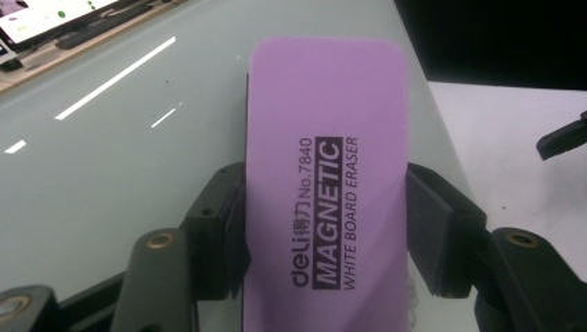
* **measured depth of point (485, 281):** 2.5 inches.
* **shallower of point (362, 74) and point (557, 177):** Point (362, 74).
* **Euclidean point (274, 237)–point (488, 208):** 12.8 inches.
